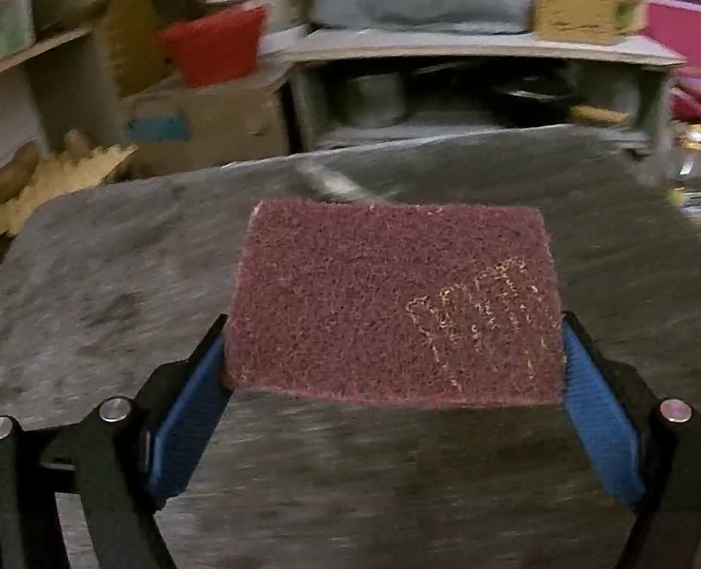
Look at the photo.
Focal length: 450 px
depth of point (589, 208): 36 centimeters
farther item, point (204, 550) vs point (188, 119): point (188, 119)
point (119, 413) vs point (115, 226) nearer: point (119, 413)
